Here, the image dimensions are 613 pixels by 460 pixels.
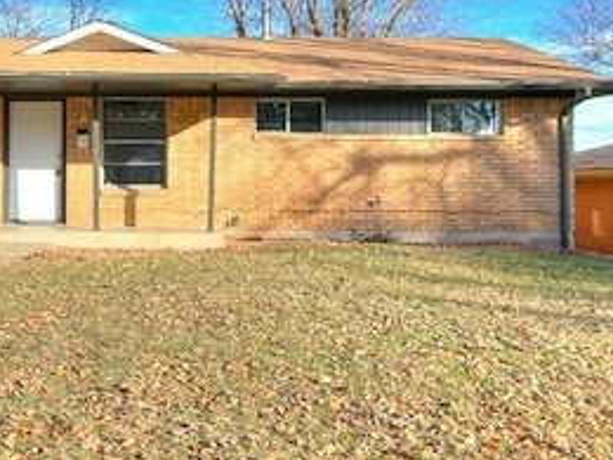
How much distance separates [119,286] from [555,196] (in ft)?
26.9

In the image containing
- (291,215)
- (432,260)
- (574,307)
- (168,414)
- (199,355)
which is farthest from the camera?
(291,215)

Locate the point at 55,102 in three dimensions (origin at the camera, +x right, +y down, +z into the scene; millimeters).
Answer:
(-4144, -2099, 12427)

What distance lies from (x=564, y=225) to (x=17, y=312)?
31.9ft

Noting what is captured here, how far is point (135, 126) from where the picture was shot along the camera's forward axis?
1262 cm

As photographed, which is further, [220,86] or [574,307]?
[220,86]

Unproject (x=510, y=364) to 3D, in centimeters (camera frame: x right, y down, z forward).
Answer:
(131, 88, 581)

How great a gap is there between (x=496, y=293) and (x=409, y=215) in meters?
4.82

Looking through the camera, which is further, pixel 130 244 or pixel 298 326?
pixel 130 244

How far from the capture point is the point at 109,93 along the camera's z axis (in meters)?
12.3

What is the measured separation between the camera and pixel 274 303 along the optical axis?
7514 mm

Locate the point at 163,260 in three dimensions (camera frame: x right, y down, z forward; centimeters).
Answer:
(-194, 41, 1057)

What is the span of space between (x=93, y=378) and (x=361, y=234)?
865cm

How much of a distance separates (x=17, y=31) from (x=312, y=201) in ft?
63.0

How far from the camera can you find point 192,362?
17.9 feet

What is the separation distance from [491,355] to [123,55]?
8.67m

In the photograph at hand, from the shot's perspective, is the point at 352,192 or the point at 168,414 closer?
the point at 168,414

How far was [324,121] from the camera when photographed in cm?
1320

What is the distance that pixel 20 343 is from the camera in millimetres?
5806

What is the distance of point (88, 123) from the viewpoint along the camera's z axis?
12488 millimetres

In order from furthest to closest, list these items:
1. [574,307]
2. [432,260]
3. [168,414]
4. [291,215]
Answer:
[291,215], [432,260], [574,307], [168,414]

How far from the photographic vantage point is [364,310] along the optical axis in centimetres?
735

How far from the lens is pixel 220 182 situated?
12903 mm
